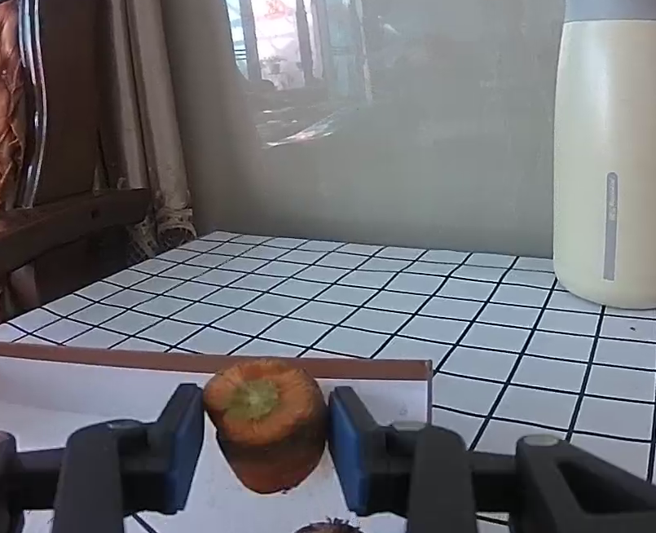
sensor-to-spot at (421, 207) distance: 26.0 in
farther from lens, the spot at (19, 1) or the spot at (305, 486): The spot at (19, 1)
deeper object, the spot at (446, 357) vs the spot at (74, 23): The spot at (74, 23)
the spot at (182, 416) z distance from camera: 4.4 in
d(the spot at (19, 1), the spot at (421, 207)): 21.9 in
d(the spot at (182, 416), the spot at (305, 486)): 7.4 in
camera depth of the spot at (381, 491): 3.8 in
